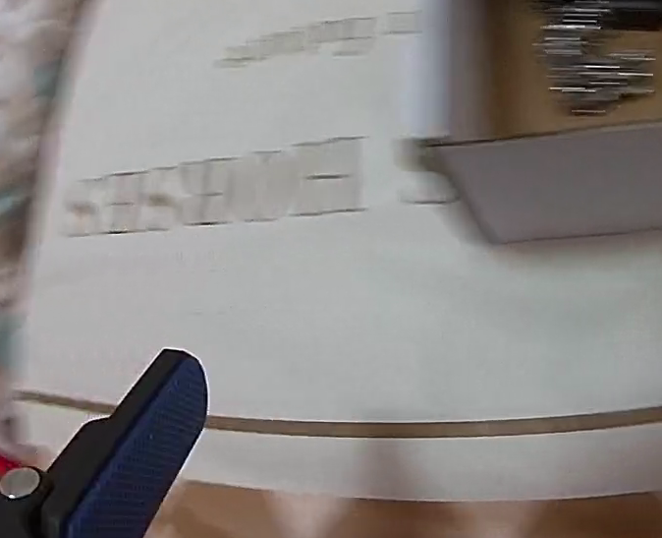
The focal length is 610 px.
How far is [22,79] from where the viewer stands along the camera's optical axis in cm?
35.1

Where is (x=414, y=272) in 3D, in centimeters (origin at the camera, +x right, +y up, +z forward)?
(2.7, -0.1, 19.4)

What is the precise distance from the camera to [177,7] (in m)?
0.280

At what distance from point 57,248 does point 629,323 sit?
0.243 metres

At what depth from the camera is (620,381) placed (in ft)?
0.524

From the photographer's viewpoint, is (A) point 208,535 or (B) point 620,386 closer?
(B) point 620,386

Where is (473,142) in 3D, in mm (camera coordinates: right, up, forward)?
(30, 26, 122)

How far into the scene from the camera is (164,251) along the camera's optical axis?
0.238 meters

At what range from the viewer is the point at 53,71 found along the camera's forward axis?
0.367 m

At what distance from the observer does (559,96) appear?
7.33 inches

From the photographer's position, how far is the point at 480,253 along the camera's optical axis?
0.612ft

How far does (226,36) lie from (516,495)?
220 millimetres

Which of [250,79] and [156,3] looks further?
[156,3]

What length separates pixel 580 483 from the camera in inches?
6.20

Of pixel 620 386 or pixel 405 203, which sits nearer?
pixel 620 386

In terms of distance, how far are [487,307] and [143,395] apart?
0.114 meters

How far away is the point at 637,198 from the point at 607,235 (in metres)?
0.030

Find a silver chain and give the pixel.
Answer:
(589, 62)
